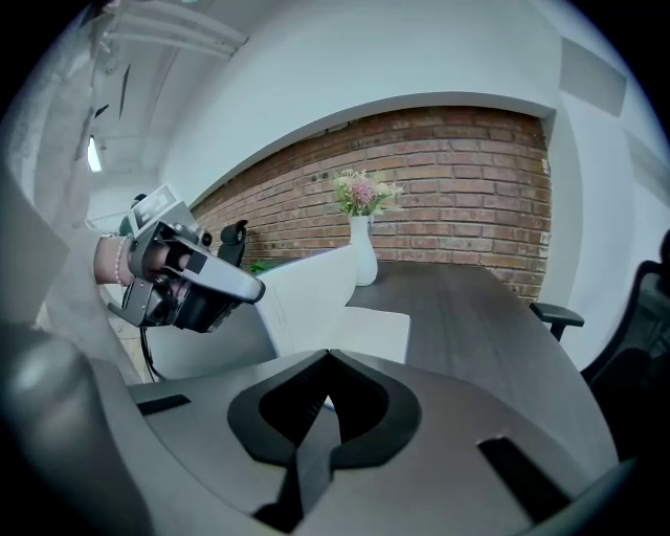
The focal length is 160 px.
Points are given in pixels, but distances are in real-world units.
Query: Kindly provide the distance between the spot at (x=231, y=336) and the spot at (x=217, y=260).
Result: From the spot at (x=231, y=336) to the spot at (x=217, y=260) it is 233 mm.
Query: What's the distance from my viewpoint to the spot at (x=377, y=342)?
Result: From the viewpoint of this photo, the spot at (x=377, y=342) is 233 mm away.
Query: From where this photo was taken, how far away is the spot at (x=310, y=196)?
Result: Looking through the camera, the spot at (x=310, y=196) is about 818 mm away.
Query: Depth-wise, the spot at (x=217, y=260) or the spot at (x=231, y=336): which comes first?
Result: Between the spot at (x=231, y=336) and the spot at (x=217, y=260), the nearer to the camera turns out to be the spot at (x=217, y=260).
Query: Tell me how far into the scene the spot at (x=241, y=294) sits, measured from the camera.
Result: The spot at (x=241, y=294) appears at a camera distance of 131 mm.
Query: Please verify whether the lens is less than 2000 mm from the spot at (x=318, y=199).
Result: yes
